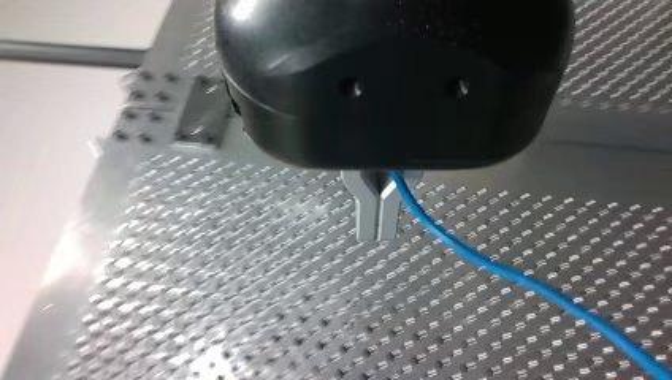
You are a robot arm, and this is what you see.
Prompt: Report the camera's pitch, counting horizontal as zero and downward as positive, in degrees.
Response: 59

